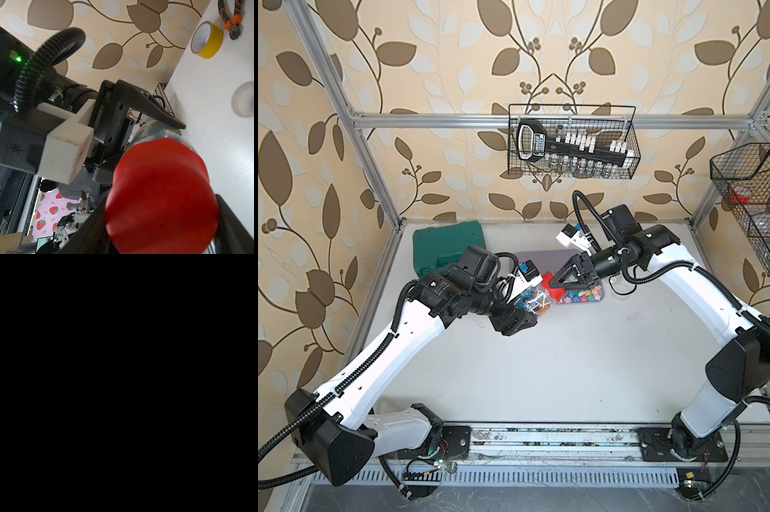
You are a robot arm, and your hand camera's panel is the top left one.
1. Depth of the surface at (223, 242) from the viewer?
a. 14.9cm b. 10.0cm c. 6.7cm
c.
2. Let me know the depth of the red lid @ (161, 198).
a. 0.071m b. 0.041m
a.
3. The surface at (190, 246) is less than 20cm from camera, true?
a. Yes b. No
a.
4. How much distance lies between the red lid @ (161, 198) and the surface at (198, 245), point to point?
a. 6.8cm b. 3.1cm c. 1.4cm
b.
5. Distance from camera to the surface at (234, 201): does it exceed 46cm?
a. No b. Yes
a.
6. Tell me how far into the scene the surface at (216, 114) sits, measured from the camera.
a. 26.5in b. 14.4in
b.
